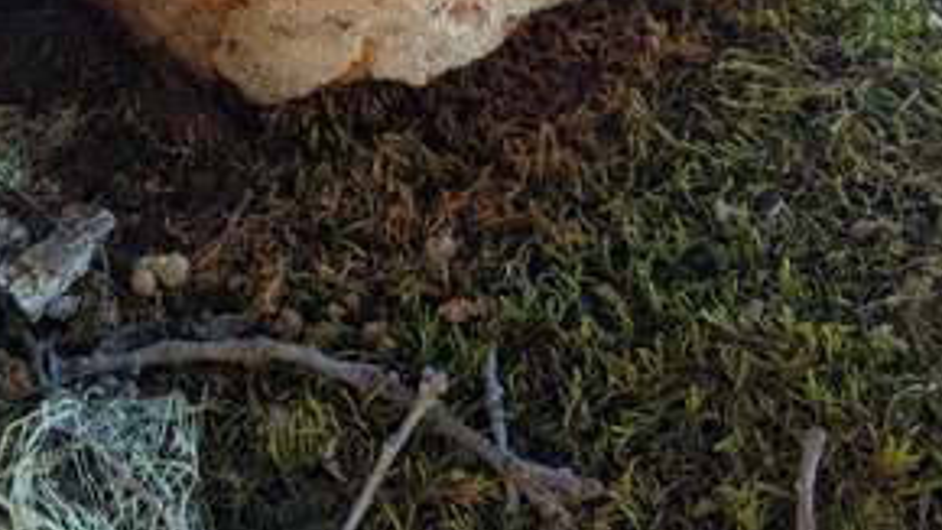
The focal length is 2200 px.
Depth estimate for the fallen stick at <362, 378>, please. In centimetres, please. Use a full sentence. The estimated depth of the fallen stick at <362, 378> from the camera is 50.8 cm.
Depth estimate for the point at <534, 134>, please. In centimetres, please. Use a full sentence. The estimated depth of the point at <534, 134> from the camera is 55.5 cm.
Depth estimate for the point at <846, 365>, please. In centimetres, please. Use a full sentence. The estimated depth of the point at <846, 365> from the camera is 50.0 cm.
Depth estimate for the point at <21, 372>, please. In centimetres, please. Use a full sentence. The estimated depth of the point at <21, 372> from the camera is 51.5 cm.
Depth estimate for the point at <342, 76>, please. In centimetres, please. Use a full sentence. The estimated depth of the point at <342, 76> from the camera is 56.3 cm.
